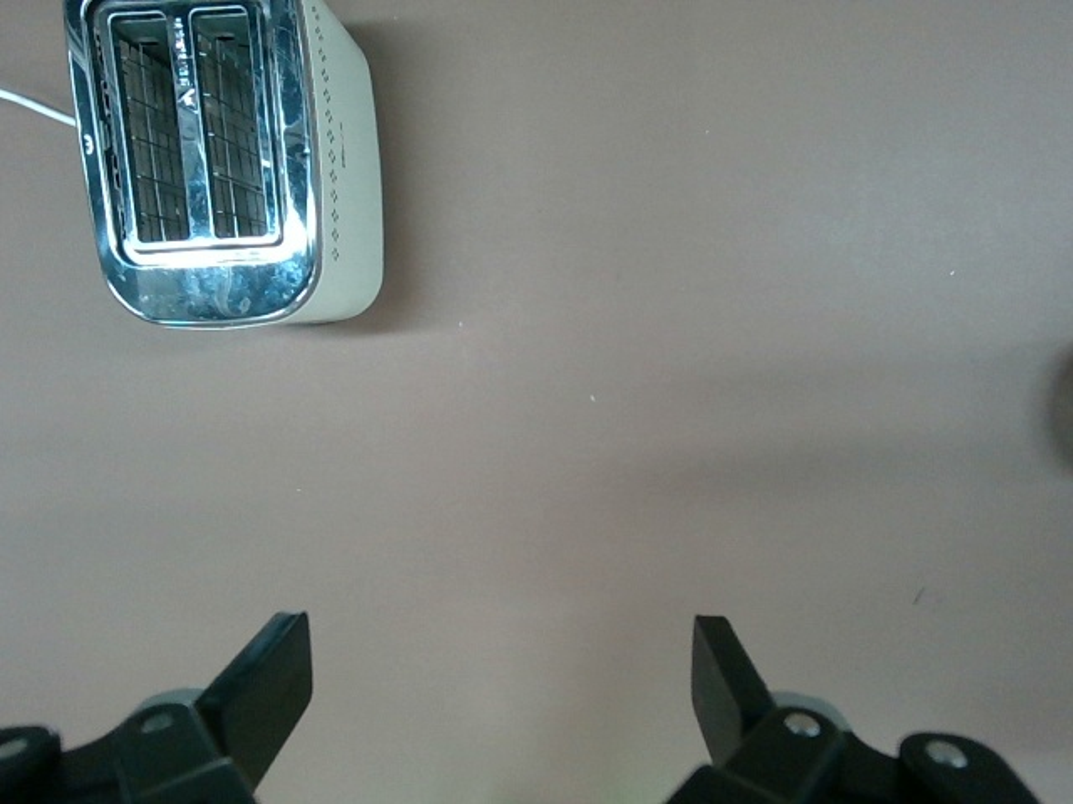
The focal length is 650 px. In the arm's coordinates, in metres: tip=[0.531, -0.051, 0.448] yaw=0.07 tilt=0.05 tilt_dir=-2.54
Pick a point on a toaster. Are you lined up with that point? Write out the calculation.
Toaster: at (225, 113)
Spot straight below the gripper: (550, 422)
Offset right in the image ≈ -0.213 m
Offset up in the image ≈ 0.234 m
Image right, in the arm's axes = (cos(yaw), sin(yaw)) = (cos(0.07), sin(0.07)) = (0.998, 0.070)
Image up, in the arm's axes = (-sin(yaw), cos(yaw)) = (-0.070, 0.998)
Move = offset right * image right + offset up * image up = -0.213 * (0.998, 0.070) + 0.234 * (-0.070, 0.998) = (-0.229, 0.219) m
Target = tip + move = (0.531, -0.051) + (-0.229, 0.219) = (0.302, 0.168) m
Length of the move = sqrt((-0.229)^2 + 0.219^2) = 0.317 m
Lined up (within 0.02 m)? 0.317 >= 0.02, so no
